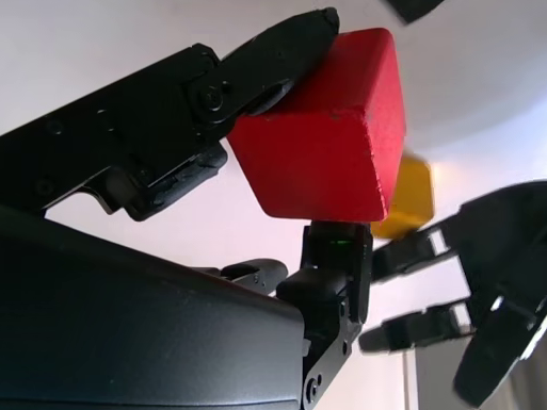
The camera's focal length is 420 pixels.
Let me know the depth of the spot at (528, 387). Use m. Approximately 1.340m.
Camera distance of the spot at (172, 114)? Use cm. I'd say 8.6cm.
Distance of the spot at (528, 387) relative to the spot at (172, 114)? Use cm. About 162.4cm.
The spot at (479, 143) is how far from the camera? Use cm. That's 28.7cm.
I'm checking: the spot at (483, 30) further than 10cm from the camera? Yes.
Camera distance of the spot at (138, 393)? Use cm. 6.1cm.
